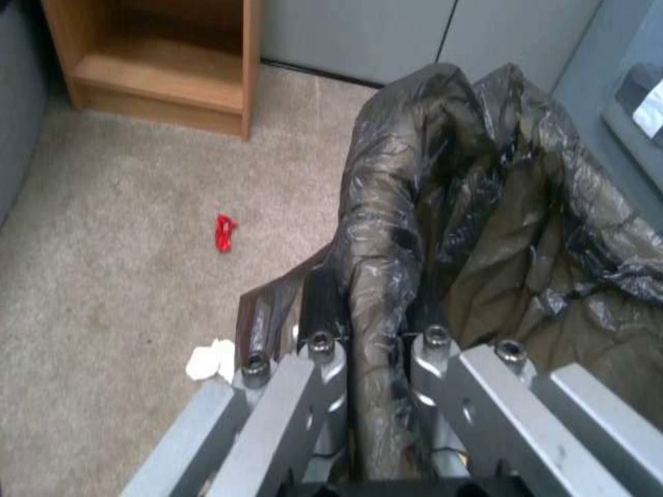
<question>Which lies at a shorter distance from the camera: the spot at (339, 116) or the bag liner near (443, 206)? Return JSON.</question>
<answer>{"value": "bag liner near (443, 206)"}</answer>
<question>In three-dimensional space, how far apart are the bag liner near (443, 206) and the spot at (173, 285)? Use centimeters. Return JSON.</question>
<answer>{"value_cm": 58.5}</answer>
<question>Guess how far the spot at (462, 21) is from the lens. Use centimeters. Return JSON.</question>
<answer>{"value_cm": 106.2}</answer>
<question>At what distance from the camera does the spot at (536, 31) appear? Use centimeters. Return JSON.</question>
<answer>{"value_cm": 108.3}</answer>
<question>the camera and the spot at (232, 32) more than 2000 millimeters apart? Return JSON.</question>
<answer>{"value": false}</answer>
